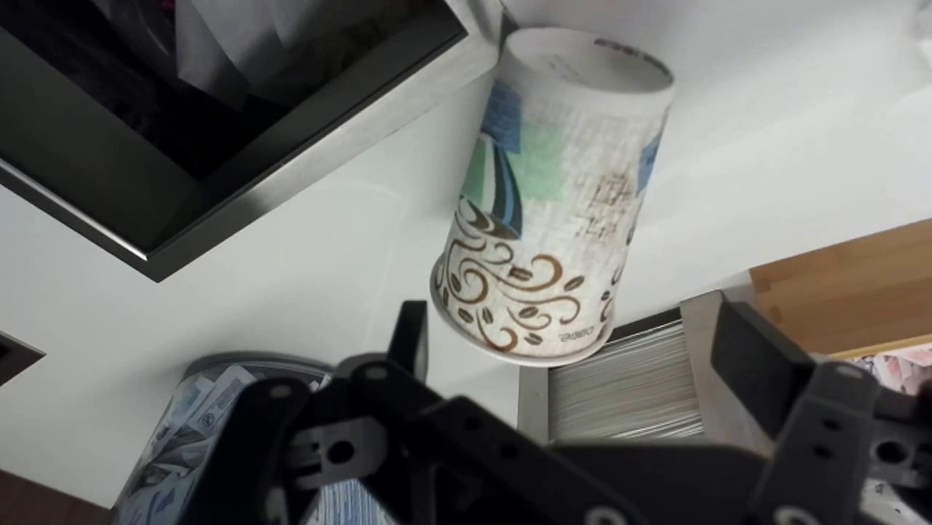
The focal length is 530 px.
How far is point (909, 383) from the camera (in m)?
0.27
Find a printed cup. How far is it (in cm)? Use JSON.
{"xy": [561, 183], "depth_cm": 17.4}
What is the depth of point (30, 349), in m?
0.45
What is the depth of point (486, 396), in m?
0.42
